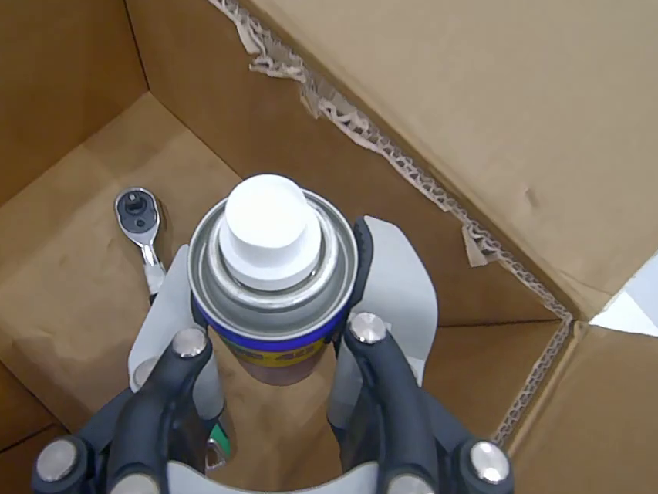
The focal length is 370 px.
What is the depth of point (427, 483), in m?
0.06
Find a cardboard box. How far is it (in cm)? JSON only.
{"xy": [388, 20], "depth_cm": 15.4}
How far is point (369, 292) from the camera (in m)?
0.09
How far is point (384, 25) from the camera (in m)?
0.15
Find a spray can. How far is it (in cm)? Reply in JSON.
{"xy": [271, 258], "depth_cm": 7.9}
